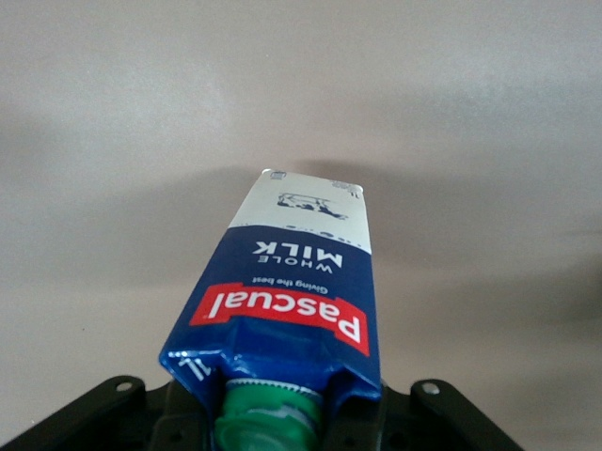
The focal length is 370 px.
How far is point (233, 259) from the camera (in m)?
0.130
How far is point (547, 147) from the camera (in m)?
0.340
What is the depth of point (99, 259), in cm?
37.1
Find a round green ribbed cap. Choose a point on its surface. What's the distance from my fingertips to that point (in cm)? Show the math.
Where the fingertips would meet: pixel (281, 367), depth ~ 16.4 cm
Round green ribbed cap: pixel (270, 415), depth ~ 9.4 cm
Forward = object depth - fingertip depth = 9.4 - 16.4 = -7.0 cm
Right of the fingertips ~ 0.2 cm
Down from the fingertips ~ -1.4 cm
Total distance = sqrt(forward**2 + right**2 + down**2) = sqrt((-7.0)**2 + 0.2**2 + (-1.4)**2) = 7.1 cm
